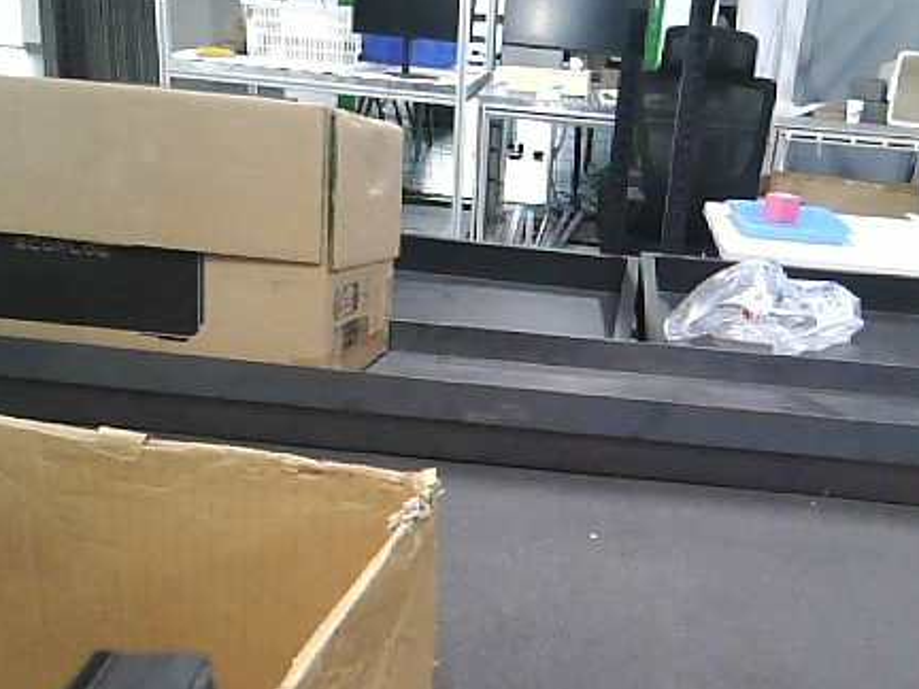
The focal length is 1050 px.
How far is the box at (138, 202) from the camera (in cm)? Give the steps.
Physical size ~ 22.6 cm
Endpoints: (125, 345), (150, 89)
Size in the image = sqrt((150 - 125)**2 + (345 - 89)**2) = 257 px
Depth = focal length * physical size / size in the image = 1050 * 22.6 / 257 = 92.3 cm
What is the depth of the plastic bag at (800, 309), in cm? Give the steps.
Physical size ~ 26.8 cm
Endpoints: (689, 297), (860, 316)
Size in the image = sqrt((860 - 689)**2 + (316 - 297)**2) = 172 px
Depth = focal length * physical size / size in the image = 1050 * 26.8 / 172 = 163.6 cm
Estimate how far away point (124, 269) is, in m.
0.919
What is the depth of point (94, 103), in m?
0.865
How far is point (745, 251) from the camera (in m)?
2.111
